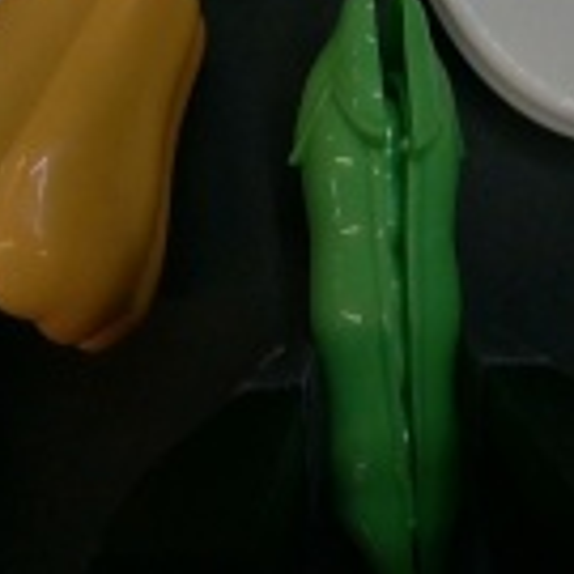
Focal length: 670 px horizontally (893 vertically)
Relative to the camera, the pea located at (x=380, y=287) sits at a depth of 12.5 cm.
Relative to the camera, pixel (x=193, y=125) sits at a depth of 15.5 cm.
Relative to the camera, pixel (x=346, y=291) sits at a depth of 12.6 cm.
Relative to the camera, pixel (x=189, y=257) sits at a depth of 15.5 cm.
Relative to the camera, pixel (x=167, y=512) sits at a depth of 8.1 cm.
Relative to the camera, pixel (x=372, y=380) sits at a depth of 12.5 cm.
